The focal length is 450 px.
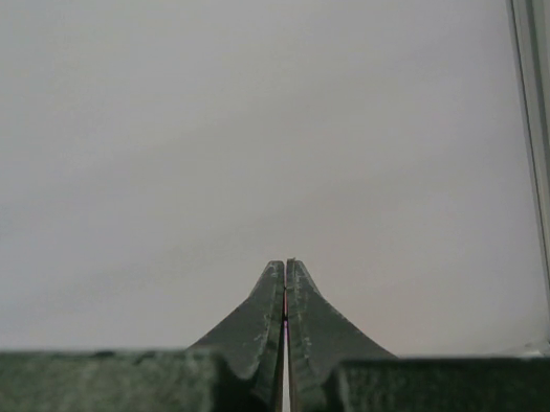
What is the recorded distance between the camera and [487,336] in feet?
2.623

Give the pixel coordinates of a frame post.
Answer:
(542, 149)

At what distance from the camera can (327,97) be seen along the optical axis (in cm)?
62.3

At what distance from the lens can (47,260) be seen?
2.369 feet

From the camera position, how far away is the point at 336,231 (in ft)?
2.321

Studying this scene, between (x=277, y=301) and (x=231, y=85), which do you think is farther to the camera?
(x=231, y=85)

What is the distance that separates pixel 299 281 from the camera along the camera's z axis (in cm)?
12.0

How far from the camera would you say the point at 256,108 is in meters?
0.629

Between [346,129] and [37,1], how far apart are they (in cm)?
42.9

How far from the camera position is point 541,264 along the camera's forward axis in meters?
0.739

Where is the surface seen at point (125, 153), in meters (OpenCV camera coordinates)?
(-0.216, -0.077, 0.652)

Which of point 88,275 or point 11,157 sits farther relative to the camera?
point 88,275

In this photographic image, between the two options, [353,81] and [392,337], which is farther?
[392,337]

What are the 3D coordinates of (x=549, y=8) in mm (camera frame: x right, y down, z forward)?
(345, -249, 557)

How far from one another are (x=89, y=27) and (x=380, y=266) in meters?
0.546

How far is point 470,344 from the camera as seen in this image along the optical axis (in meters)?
0.806

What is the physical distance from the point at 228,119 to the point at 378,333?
0.454 metres

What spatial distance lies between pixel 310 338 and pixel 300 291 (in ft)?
0.095
